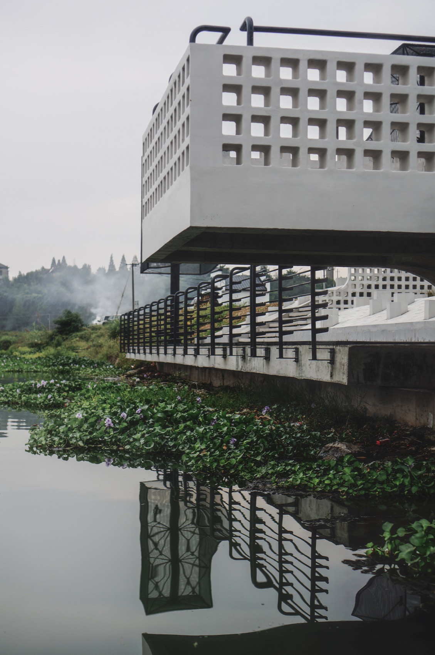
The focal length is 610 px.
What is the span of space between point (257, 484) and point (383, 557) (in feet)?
6.72

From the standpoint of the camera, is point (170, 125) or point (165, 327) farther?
point (165, 327)

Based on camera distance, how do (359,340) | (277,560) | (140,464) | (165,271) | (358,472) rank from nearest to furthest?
1. (277,560)
2. (358,472)
3. (140,464)
4. (359,340)
5. (165,271)

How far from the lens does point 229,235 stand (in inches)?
282

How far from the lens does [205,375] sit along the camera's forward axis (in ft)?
47.6

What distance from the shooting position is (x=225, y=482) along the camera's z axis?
5773 mm

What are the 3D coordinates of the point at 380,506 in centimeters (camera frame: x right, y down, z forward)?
(130, 144, 488)

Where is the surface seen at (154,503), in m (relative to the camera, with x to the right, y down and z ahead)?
(-0.53, 1.47, 5.11)

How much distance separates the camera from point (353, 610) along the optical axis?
119 inches

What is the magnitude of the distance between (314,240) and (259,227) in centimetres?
194

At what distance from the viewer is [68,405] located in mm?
11273

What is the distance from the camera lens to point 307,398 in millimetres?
9164

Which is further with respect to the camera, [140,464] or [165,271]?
[165,271]

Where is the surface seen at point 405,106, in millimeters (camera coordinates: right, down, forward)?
(1874, -2194, 6062)

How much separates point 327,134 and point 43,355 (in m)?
34.9

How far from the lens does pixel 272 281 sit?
8.22 m

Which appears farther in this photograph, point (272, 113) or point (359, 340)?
point (359, 340)

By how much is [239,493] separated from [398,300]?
10.2 meters

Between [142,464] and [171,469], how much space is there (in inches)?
19.7

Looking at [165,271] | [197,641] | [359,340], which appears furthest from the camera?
[165,271]

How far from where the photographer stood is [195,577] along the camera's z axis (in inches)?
138

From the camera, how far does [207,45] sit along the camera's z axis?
18.6ft

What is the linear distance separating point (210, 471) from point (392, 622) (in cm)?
341
